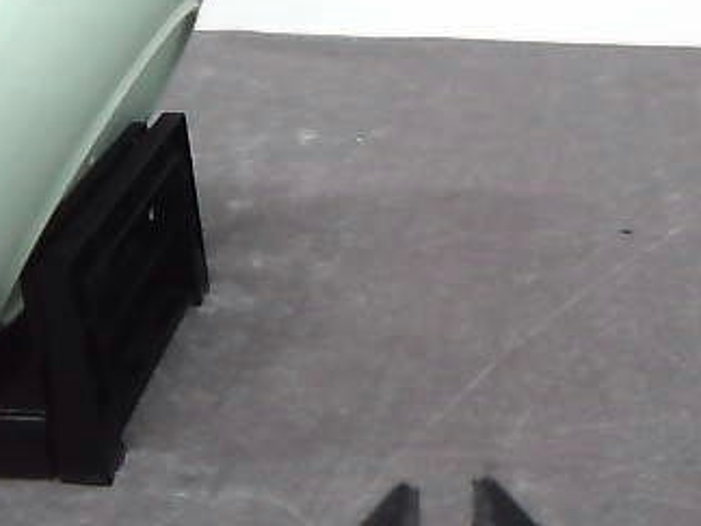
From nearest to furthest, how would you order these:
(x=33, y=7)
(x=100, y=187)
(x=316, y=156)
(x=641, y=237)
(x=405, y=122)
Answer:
(x=33, y=7)
(x=100, y=187)
(x=641, y=237)
(x=316, y=156)
(x=405, y=122)

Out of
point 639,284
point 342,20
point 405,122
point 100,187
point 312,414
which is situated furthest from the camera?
point 342,20

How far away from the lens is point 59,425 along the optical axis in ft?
1.00

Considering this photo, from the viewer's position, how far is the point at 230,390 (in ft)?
1.16

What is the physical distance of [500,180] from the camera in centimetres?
49.4

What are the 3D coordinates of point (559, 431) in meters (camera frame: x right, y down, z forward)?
(0.070, 0.057, 0.325)

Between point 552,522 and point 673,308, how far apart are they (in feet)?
0.44

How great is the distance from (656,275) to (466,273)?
3.21 inches

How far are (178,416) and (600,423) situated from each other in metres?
0.14

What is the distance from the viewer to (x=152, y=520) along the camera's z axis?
298 millimetres

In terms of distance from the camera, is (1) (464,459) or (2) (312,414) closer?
(1) (464,459)

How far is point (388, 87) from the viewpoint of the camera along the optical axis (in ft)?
2.01

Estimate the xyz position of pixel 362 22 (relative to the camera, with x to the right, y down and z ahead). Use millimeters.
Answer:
(9, -172, 705)

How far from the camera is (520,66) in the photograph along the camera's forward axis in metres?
0.65

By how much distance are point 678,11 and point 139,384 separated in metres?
0.49

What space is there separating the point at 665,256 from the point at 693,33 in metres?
0.31

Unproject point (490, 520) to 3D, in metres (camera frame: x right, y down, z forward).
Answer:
(0.016, 0.030, 0.111)

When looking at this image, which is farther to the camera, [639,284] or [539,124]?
[539,124]

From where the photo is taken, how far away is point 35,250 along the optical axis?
279 millimetres

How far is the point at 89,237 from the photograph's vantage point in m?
0.29

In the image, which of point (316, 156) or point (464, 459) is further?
point (316, 156)

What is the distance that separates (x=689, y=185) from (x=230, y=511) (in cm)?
30.0

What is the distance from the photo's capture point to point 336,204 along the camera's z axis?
47.7cm
